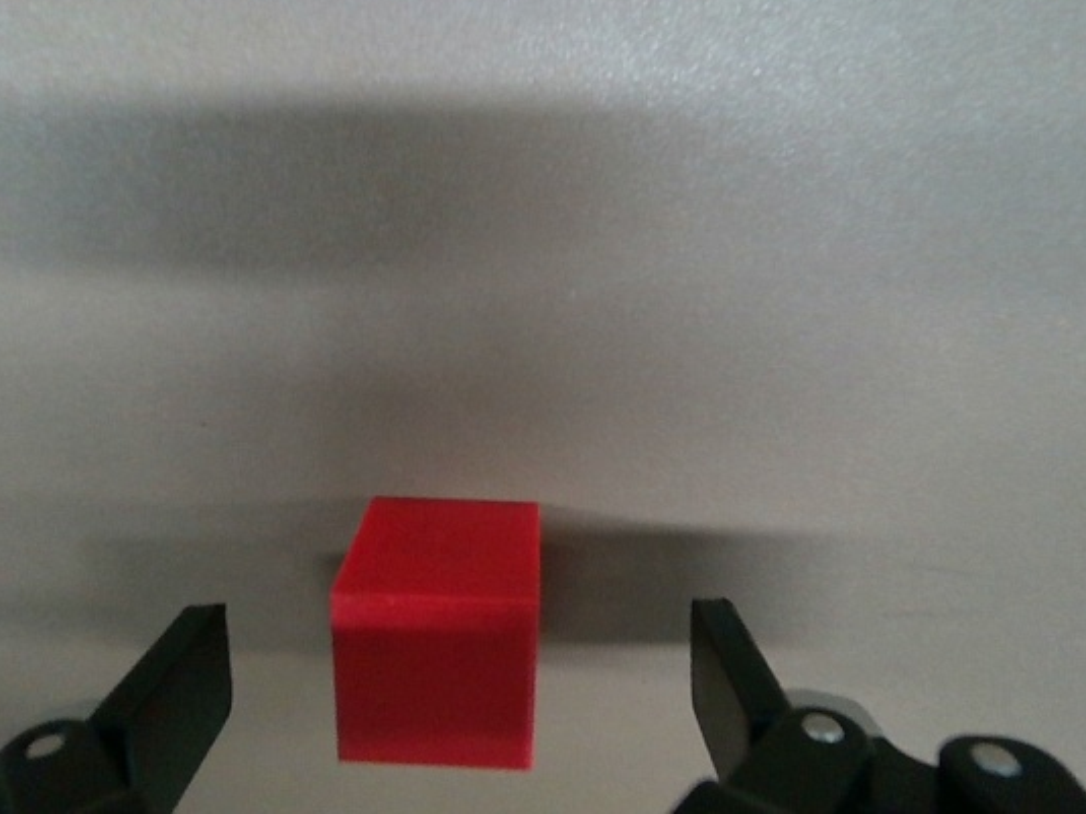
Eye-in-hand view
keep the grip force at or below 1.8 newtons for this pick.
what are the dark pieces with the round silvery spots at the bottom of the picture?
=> they're the fingers of the gripper.
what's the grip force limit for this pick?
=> 1.8 newtons
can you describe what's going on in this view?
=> a red cube sits on a plain greyish surface, between two black gripper fingers that come in from the bottom corners. the fingers are open and there's space on both sides of the cube. a few soft shadows fall across the surface.
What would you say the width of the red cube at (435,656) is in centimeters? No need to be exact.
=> ~3 cm
